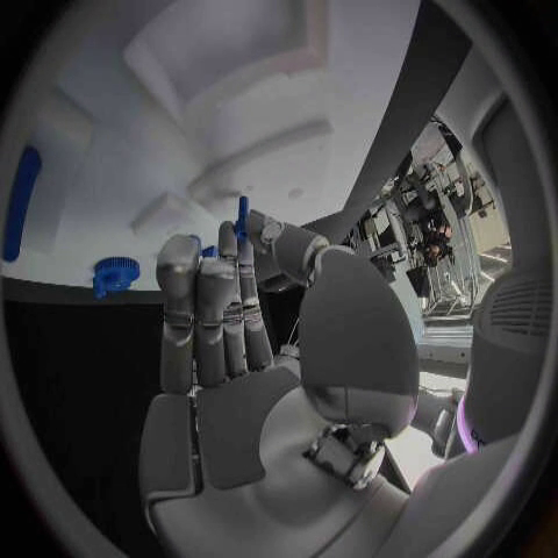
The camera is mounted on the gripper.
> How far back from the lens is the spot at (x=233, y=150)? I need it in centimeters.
8.6 centimeters
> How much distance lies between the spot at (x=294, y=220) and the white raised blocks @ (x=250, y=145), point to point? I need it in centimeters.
13.7 centimeters
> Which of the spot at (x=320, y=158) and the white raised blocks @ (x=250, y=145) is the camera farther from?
the spot at (x=320, y=158)
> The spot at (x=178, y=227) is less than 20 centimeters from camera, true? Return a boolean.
true
